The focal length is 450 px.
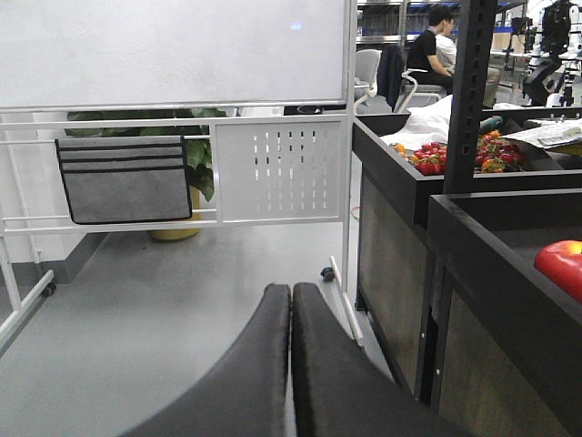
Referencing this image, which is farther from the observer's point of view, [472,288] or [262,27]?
[262,27]

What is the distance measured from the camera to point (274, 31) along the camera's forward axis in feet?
4.52

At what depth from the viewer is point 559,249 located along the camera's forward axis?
2.014 feet

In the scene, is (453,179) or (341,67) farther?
(341,67)

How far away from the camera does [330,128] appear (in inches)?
58.63

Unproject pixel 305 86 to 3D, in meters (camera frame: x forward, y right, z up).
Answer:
(1.434, 0.053, 0.378)

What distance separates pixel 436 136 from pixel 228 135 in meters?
0.66

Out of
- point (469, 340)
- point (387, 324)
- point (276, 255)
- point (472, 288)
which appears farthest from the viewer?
point (276, 255)

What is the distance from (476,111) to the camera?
0.81m

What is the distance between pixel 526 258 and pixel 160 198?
3.708ft

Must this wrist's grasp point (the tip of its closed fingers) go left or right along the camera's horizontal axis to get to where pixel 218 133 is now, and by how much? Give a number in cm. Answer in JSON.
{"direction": "left", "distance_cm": 22.8}

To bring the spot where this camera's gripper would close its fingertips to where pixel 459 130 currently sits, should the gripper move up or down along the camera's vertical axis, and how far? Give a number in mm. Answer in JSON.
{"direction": "up", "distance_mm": 164}

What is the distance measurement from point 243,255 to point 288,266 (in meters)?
0.25

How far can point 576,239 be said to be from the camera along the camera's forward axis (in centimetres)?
81.9

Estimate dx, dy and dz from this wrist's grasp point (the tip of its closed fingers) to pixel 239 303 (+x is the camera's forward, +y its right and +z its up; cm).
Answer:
(171.2, -19.8, -37.2)

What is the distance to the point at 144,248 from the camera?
233.4 centimetres

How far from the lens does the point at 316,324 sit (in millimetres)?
93

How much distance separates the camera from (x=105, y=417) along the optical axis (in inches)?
51.27

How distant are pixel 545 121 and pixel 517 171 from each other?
1.328 feet

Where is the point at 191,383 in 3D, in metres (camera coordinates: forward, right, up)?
(1.413, -0.301, -0.557)

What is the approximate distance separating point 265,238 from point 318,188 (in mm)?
929

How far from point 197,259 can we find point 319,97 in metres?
1.11

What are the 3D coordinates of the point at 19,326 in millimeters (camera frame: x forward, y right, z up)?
(1695, -1000, -453)

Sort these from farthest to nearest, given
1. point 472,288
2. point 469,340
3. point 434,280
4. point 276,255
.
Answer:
1. point 276,255
2. point 434,280
3. point 469,340
4. point 472,288

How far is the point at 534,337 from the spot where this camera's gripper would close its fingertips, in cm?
54.1

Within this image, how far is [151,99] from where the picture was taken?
141.6 cm

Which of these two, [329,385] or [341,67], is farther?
[341,67]
